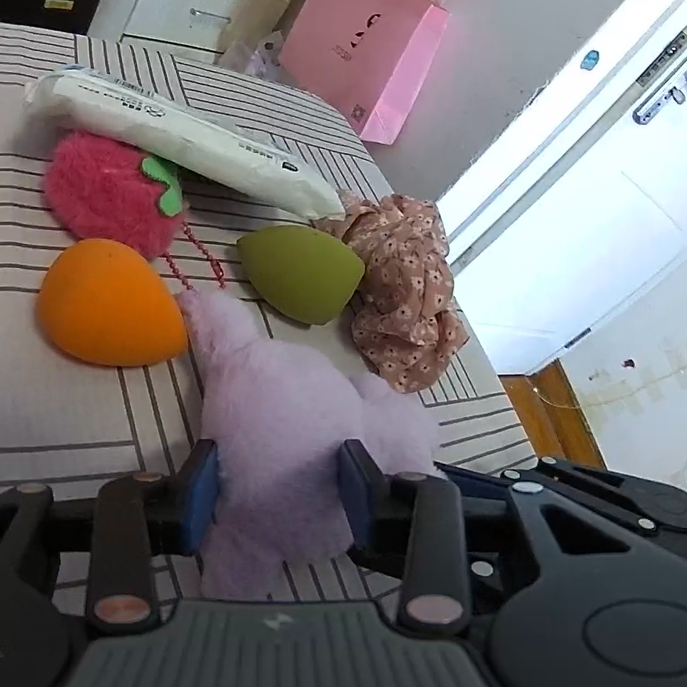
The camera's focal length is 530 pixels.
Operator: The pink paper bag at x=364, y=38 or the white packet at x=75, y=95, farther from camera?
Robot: The pink paper bag
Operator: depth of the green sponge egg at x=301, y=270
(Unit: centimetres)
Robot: 21.1cm
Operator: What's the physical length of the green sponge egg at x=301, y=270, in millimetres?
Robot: 50mm
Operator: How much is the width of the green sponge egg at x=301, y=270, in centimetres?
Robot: 3.6cm
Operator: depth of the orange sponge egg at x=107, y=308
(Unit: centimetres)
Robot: 15.2cm
